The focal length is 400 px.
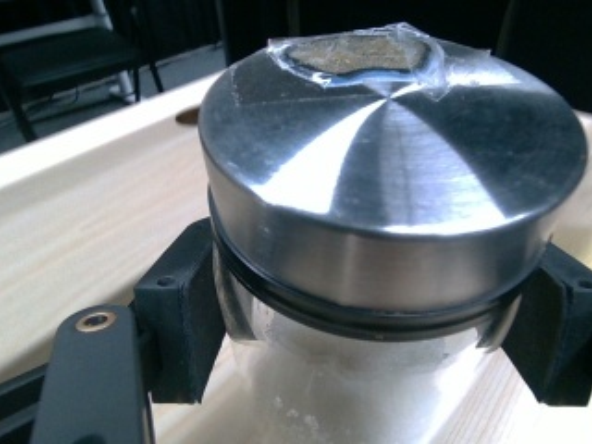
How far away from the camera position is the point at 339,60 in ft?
0.264

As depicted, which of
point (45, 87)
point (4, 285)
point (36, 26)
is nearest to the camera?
point (4, 285)

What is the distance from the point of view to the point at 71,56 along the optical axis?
3.735ft

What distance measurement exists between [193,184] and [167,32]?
194.6 cm

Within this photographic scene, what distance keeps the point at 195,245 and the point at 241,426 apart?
0.149m

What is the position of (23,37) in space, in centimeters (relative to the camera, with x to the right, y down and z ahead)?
(-89.9, -60.9, 137.1)

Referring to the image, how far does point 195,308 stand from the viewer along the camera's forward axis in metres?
0.081

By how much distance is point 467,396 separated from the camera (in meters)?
0.208

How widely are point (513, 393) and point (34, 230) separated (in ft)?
1.200

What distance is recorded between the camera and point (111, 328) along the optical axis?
0.071 metres

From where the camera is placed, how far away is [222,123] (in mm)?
69

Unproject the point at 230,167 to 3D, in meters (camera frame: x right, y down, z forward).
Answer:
(-0.010, -0.008, 0.061)

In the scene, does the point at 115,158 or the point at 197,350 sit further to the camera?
the point at 115,158

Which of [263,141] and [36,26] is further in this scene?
[36,26]

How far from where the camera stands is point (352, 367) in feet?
0.236

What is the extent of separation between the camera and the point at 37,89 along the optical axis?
1050 mm

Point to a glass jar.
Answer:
[389, 174]

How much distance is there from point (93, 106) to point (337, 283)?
1.941 meters
